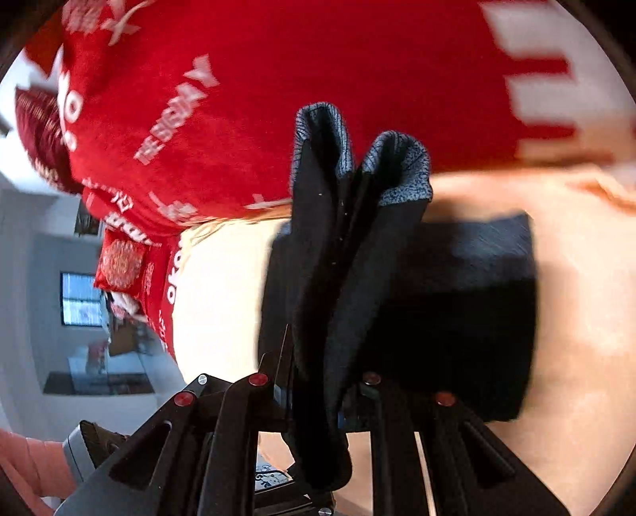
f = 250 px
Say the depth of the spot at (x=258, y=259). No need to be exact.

~45 cm

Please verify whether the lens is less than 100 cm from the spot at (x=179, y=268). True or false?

true

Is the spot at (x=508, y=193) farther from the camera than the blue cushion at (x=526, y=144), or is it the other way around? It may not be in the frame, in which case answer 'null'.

null

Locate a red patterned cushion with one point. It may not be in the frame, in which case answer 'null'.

(x=119, y=262)

